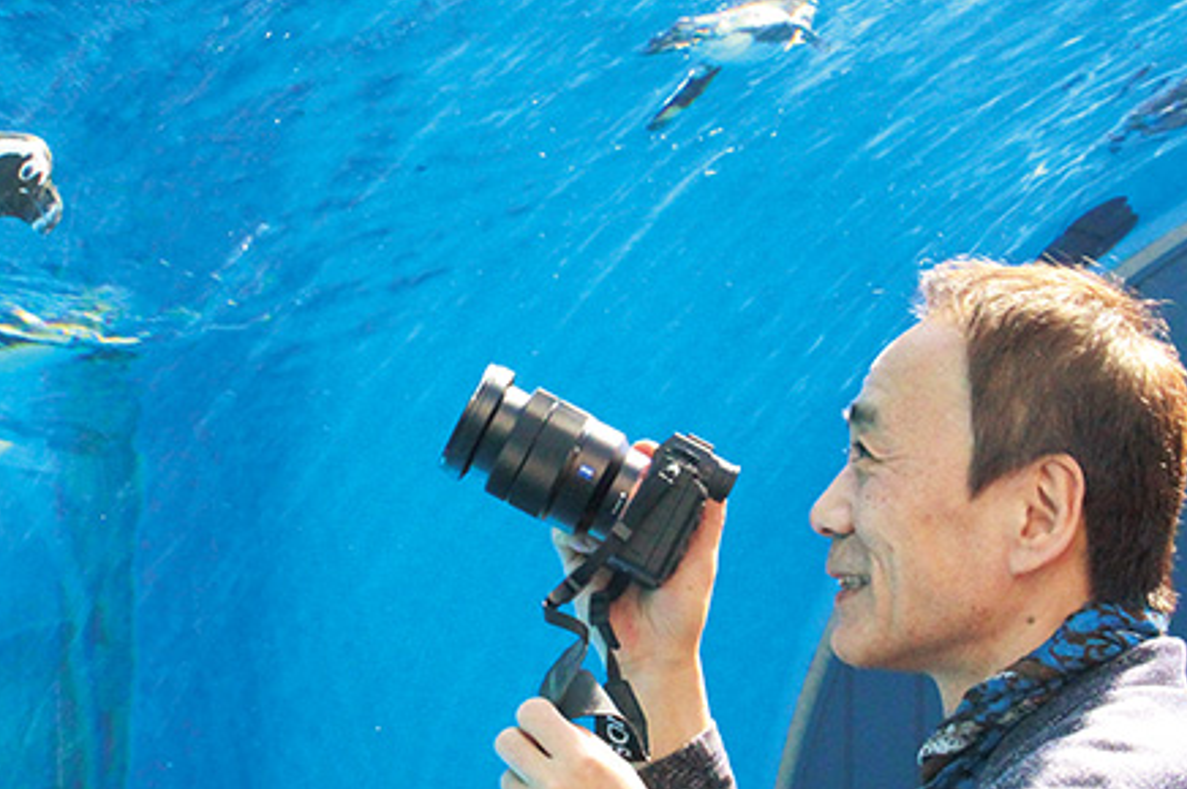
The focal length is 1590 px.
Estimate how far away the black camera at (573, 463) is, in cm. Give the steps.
Edges: (470, 398), (694, 528)
True size: about 28.0 cm
Size in the image = sqrt((694 - 470)^2 + (528 - 398)^2) = 259 px
Distance = focal length * true size / size in the image = 1590 * 28.0 / 259 = 171.9 cm
